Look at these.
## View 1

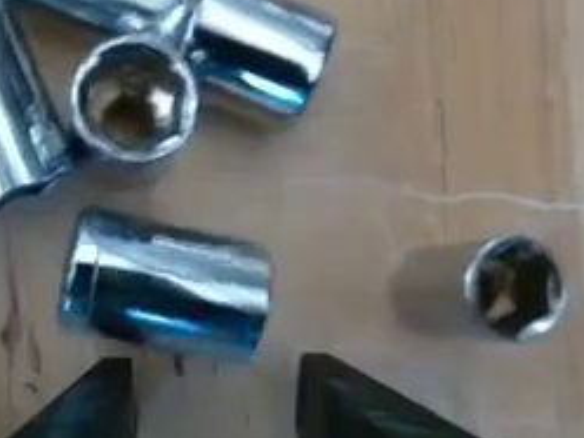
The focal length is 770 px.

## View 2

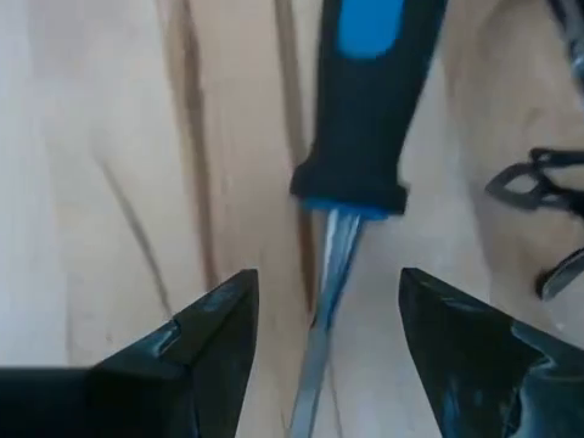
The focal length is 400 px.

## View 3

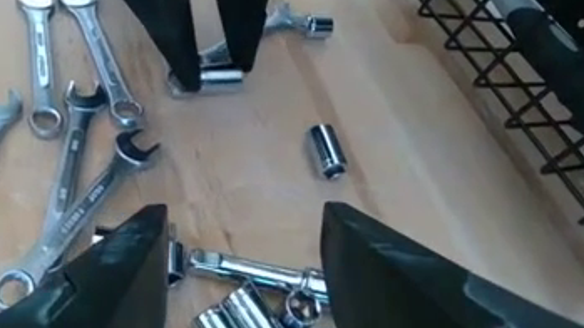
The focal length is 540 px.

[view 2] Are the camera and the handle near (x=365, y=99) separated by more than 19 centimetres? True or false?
False

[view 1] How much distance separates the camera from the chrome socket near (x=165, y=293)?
9.0 centimetres

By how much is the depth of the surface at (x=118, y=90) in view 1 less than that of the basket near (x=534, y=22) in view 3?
25.0 centimetres

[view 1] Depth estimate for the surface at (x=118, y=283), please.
8.8 centimetres

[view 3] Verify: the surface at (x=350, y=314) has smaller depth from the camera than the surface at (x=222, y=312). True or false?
True

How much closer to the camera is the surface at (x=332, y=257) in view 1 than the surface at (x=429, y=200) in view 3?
20.5 centimetres

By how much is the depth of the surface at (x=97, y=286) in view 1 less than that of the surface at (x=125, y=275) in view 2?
3.9 centimetres

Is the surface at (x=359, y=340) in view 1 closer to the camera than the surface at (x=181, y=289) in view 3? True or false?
True

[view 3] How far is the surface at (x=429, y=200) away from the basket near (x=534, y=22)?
12.6 centimetres

